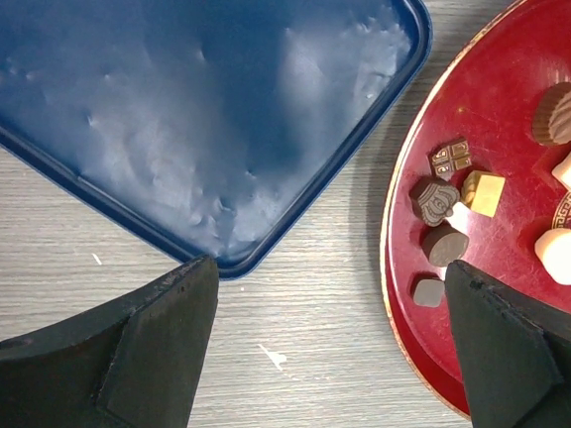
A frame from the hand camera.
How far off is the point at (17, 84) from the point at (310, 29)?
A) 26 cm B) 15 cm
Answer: B
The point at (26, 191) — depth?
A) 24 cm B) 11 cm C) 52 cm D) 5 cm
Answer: A
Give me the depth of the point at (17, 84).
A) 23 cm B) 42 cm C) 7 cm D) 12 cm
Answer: A
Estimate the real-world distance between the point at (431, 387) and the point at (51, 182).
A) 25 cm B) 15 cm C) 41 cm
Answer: A
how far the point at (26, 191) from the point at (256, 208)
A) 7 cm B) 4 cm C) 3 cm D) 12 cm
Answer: D
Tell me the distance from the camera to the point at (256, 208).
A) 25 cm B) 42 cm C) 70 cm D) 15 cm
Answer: A
